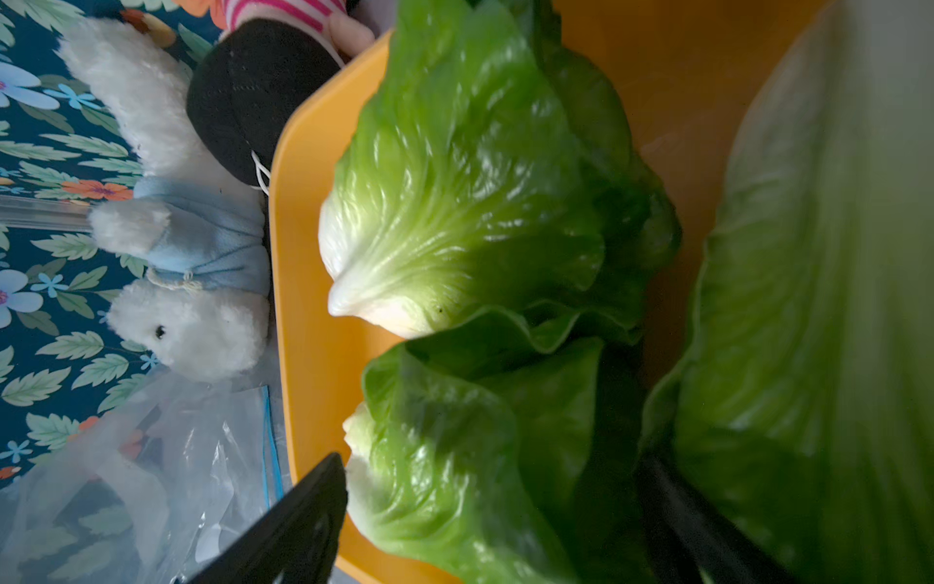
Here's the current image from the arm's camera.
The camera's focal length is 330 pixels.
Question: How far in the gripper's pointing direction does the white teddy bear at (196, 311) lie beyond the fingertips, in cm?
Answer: I'd say 19.0 cm.

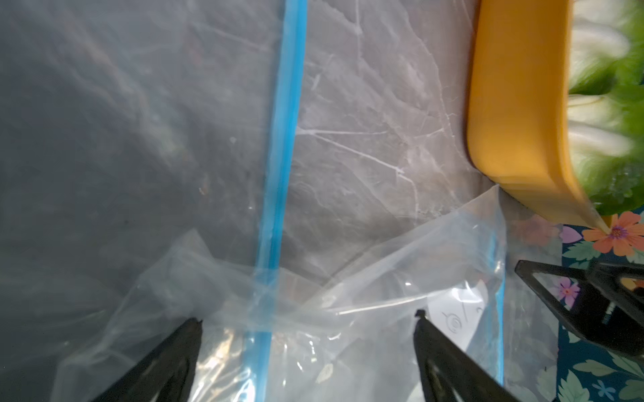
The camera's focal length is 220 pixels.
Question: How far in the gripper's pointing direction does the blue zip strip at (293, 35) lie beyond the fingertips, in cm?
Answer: I'd say 9.0 cm.

